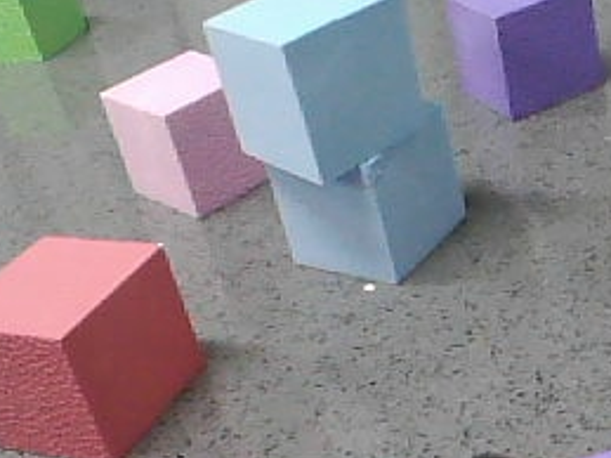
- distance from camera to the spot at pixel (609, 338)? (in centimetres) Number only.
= 43.8
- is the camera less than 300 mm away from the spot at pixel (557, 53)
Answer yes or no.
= No.
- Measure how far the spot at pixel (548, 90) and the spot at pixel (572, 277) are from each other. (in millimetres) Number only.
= 169
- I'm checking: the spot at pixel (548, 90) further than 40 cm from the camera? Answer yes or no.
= Yes.
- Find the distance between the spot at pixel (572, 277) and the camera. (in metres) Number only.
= 0.480
